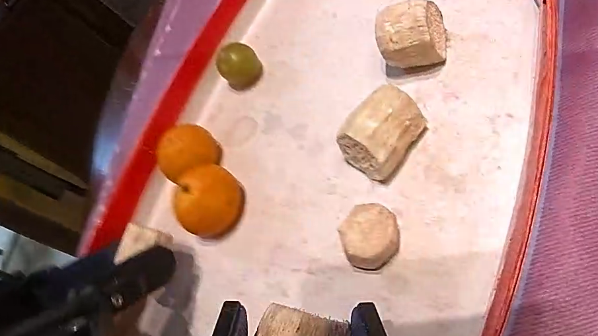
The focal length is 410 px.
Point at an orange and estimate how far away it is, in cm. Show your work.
Pixel: (207, 203)
Edge pixels: (208, 164), (208, 237)
Span in pixels = 237 - 164 = 73 px
Real span: about 3.5 cm
Depth = focal length * real span / span in pixels = 410 * 3.5 / 73 = 19.7 cm
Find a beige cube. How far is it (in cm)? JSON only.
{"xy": [408, 31], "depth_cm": 16.6}
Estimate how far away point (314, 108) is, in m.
0.211
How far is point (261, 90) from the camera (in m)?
0.235
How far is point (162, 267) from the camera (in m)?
0.176
